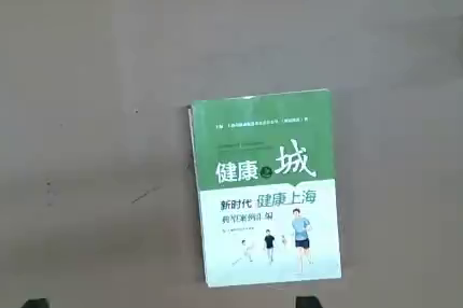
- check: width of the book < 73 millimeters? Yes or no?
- No.
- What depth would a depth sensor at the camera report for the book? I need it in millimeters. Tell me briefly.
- 522 millimeters.
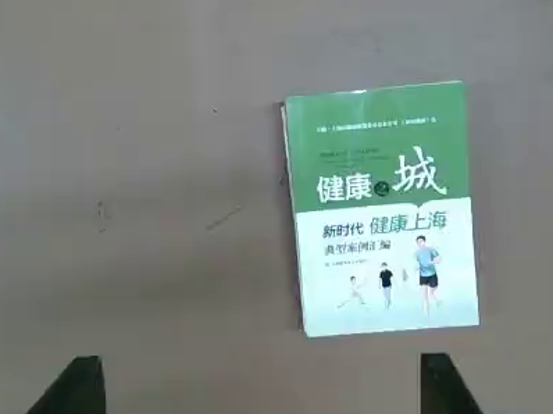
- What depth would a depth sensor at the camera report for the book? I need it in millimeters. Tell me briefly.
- 523 millimeters.
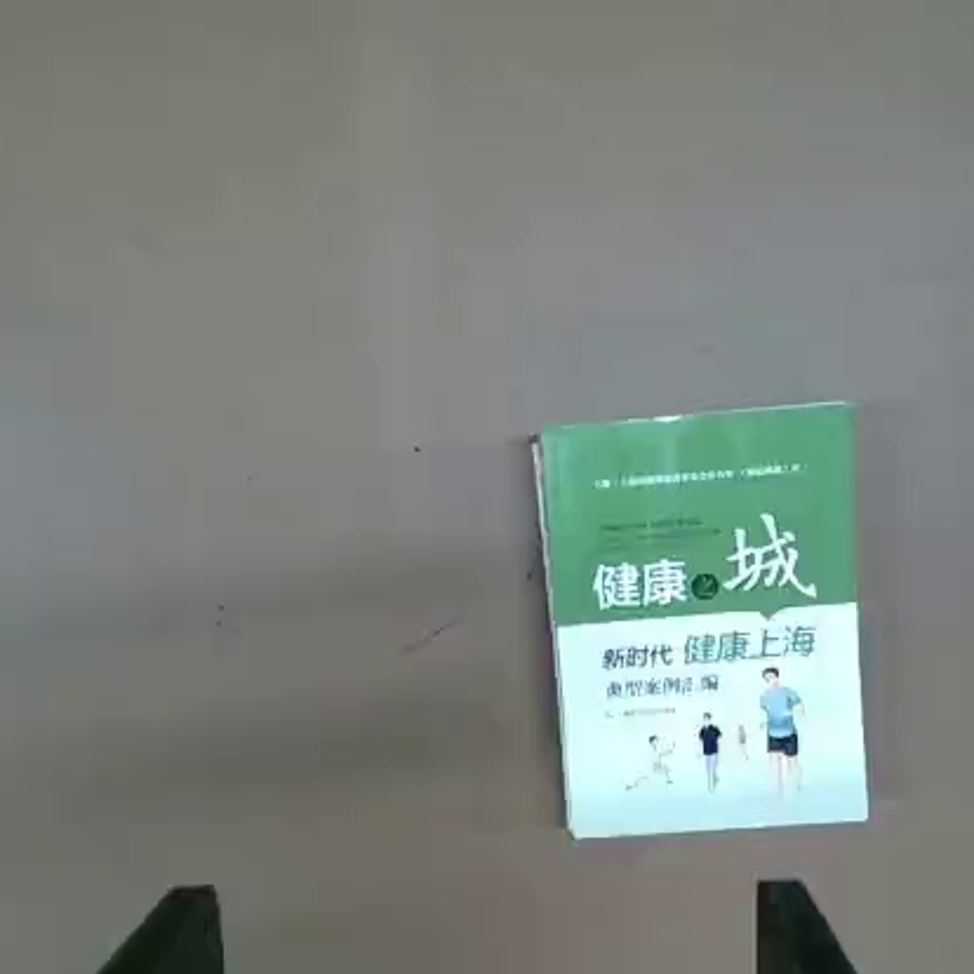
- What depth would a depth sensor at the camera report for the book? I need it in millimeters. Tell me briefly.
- 511 millimeters.
